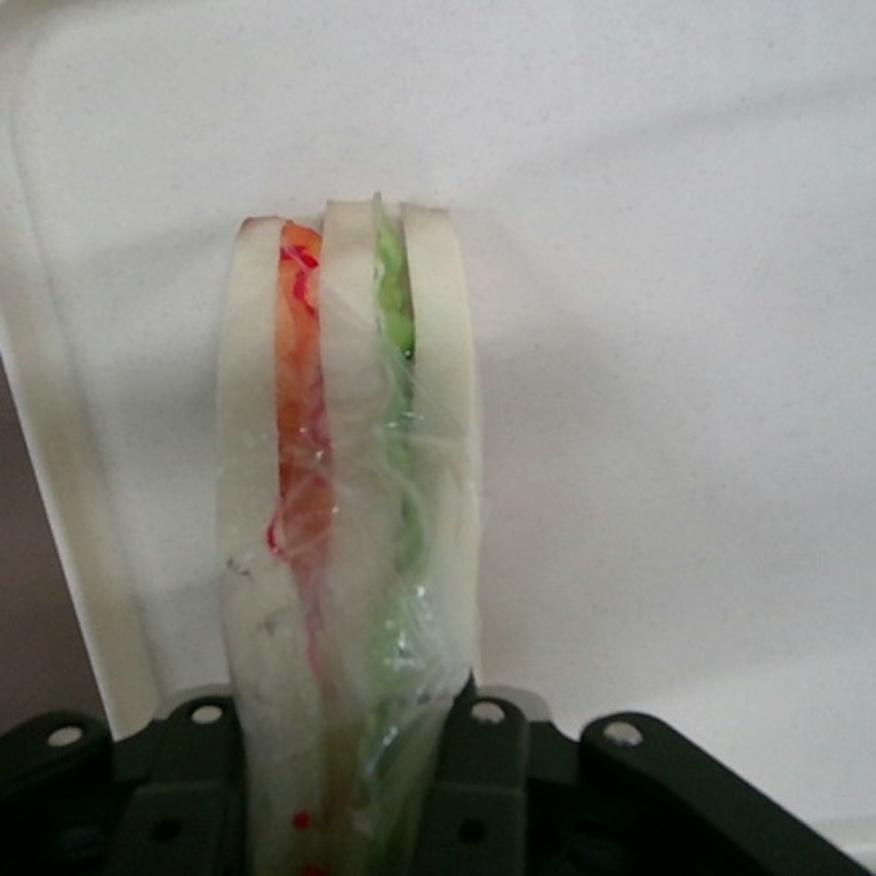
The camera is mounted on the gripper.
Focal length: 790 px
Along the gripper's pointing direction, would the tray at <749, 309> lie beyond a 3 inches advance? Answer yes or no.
No

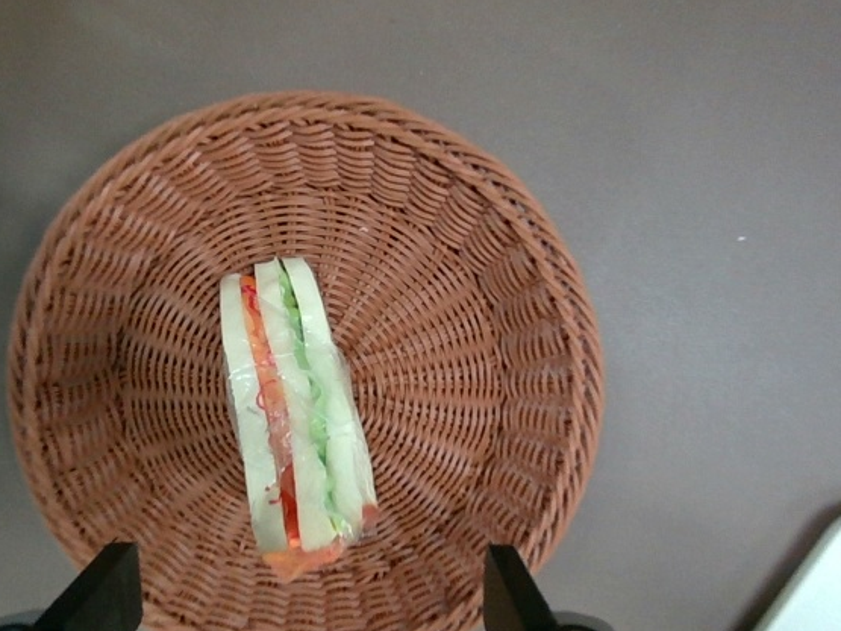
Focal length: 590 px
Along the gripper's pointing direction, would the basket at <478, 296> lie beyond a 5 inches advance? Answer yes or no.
Yes

